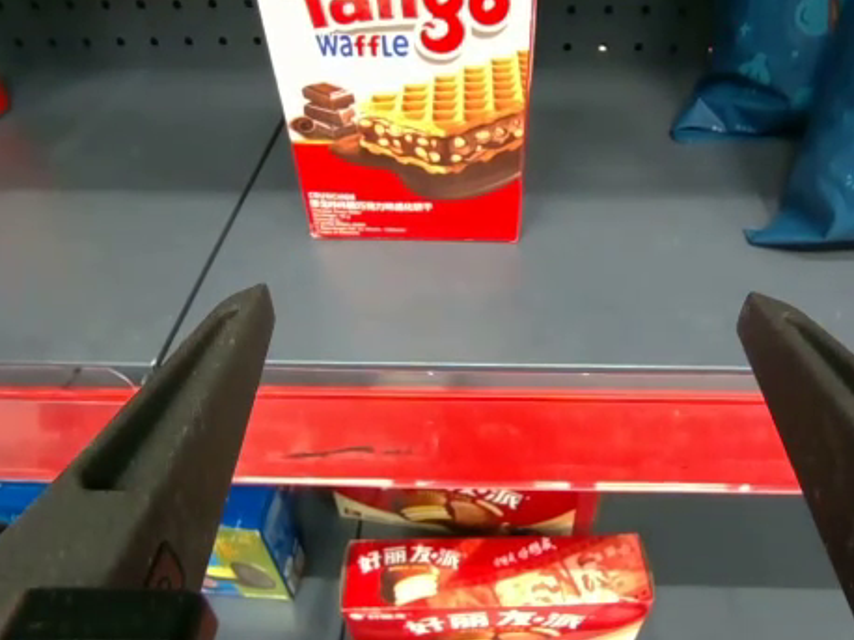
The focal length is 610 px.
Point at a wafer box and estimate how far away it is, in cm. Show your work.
Position in the image: (401, 64)
Opposite edges: (284, 115), (526, 115)
Span in pixels = 526 - 284 = 242 px
Physical span ≈ 9.7 cm
Depth = focal length · physical span / span in pixels = 610 · 9.7 / 242 = 24.5 cm
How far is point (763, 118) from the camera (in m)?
0.35
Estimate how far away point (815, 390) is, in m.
0.10
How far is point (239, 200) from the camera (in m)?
0.32
